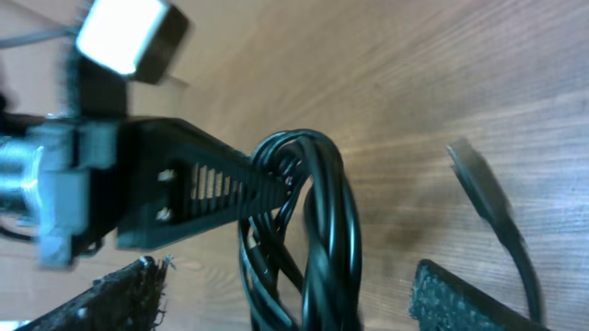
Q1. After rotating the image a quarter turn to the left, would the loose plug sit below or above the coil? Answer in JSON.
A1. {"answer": "above"}

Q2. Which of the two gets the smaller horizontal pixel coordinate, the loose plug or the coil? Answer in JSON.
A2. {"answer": "the coil"}

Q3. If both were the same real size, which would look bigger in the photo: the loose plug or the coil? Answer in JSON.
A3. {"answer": "the coil"}

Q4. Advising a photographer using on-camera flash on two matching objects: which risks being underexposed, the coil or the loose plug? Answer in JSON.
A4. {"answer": "the loose plug"}

